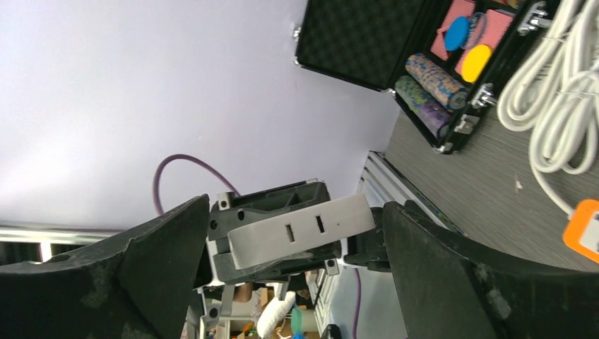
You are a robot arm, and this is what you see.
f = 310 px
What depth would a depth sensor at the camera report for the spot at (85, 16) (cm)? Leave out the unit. 53.9
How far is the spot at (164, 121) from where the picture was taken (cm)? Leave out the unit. 64.3
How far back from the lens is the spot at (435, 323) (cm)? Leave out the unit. 8.8
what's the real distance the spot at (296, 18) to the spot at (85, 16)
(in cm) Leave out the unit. 38.1
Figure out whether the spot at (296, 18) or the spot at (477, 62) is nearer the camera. spot at (477, 62)
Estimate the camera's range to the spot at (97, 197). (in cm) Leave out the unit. 69.2
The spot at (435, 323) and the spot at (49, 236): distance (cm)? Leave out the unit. 86.1
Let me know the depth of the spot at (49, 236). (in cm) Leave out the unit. 68.6
